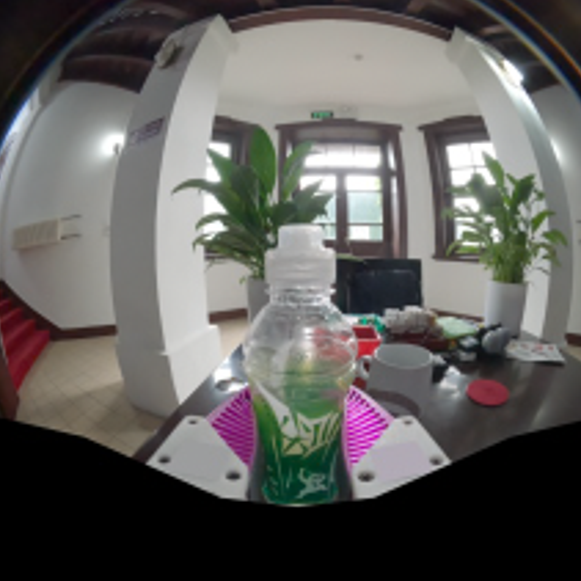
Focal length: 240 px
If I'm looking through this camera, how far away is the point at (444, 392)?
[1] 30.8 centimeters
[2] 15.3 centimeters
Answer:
1
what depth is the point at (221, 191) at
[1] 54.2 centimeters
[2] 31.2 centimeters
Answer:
1
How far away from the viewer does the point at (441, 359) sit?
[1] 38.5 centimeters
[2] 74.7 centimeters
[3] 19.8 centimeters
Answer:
1
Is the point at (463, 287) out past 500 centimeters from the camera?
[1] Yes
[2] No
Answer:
2
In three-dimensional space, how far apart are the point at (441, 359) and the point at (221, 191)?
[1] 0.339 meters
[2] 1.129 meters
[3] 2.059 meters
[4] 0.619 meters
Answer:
4
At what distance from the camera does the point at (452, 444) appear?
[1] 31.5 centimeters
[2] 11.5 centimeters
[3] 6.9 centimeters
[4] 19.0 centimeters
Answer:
4
